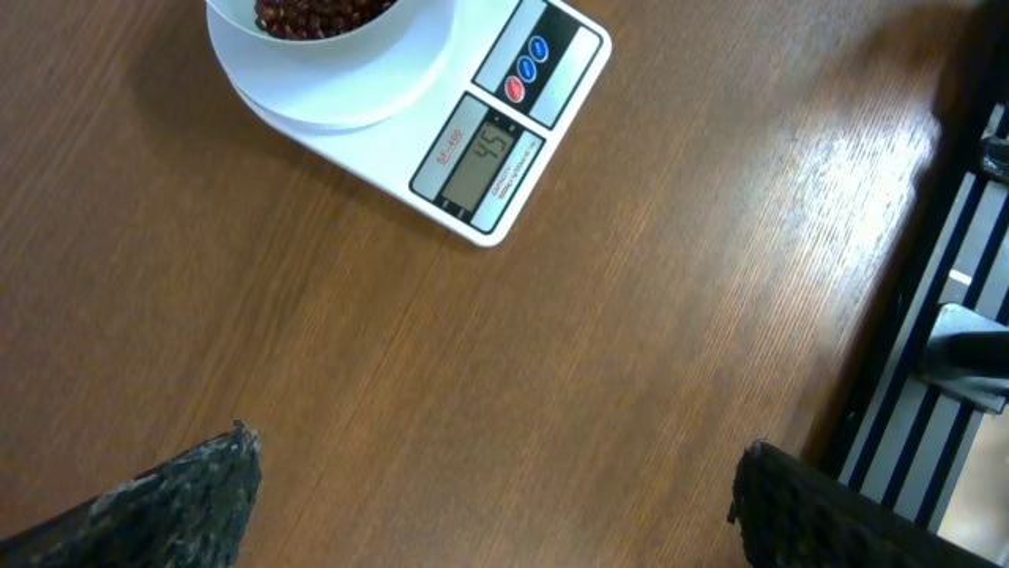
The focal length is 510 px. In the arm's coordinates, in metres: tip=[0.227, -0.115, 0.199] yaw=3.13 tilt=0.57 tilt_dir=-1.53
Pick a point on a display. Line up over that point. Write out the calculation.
Display: pixel (492, 144)
Going straight down, the gripper lands at: (515, 382)
Gap right in the image ~ -0.015 m
Gap up in the image ~ 0.139 m
Image right, in the arm's axes = (cos(yaw), sin(yaw)) = (cos(3.13), sin(3.13)) = (-1.000, 0.012)
Image up, in the arm's axes = (-sin(yaw), cos(yaw)) = (-0.012, -1.000)
Move = gap right * image right + gap up * image up = -0.015 * (-1.000, 0.012) + 0.139 * (-0.012, -1.000) = (0.013, -0.139) m
Target = tip + move = (0.227, -0.115) + (0.013, -0.139) = (0.240, -0.254) m
Distance to move = sqrt(0.013**2 + (-0.139)**2) = 0.140 m
Lined up to begin with (within 0.02 m)? 0.140 >= 0.02, so no
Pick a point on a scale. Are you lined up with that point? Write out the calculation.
Scale: pixel (435, 109)
Going straight down, the gripper lands at: (515, 382)
Gap right in the image ~ -0.047 m
Gap up in the image ~ 0.157 m
Image right, in the arm's axes = (cos(yaw), sin(yaw)) = (cos(3.13), sin(3.13)) = (-1.000, 0.012)
Image up, in the arm's axes = (-sin(yaw), cos(yaw)) = (-0.012, -1.000)
Move = gap right * image right + gap up * image up = -0.047 * (-1.000, 0.012) + 0.157 * (-0.012, -1.000) = (0.045, -0.158) m
Target = tip + move = (0.227, -0.115) + (0.045, -0.158) = (0.272, -0.273) m
Distance to move = sqrt(0.045**2 + (-0.158)**2) = 0.164 m
Lined up (within 0.02 m)? 0.164 >= 0.02, so no
